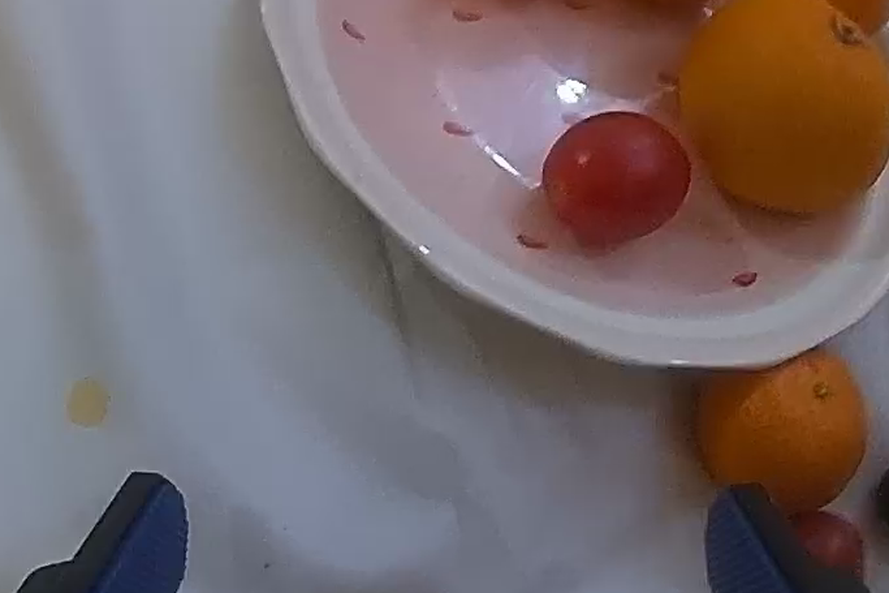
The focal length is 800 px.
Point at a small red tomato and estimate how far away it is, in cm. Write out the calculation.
Location: (616, 173)
Endpoints: (588, 119), (645, 234)
Size in pixels = sqrt((645 - 588)^2 + (234 - 119)^2) = 128 px
Actual size ≈ 3.1 cm
Distance from the camera = focal length * actual size / size in pixels = 800 * 3.1 / 128 = 19.4 cm
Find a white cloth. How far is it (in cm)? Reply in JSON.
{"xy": [30, 168], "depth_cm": 16.3}
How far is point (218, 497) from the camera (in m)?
0.155
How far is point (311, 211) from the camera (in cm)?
18.1
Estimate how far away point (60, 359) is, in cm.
15.4
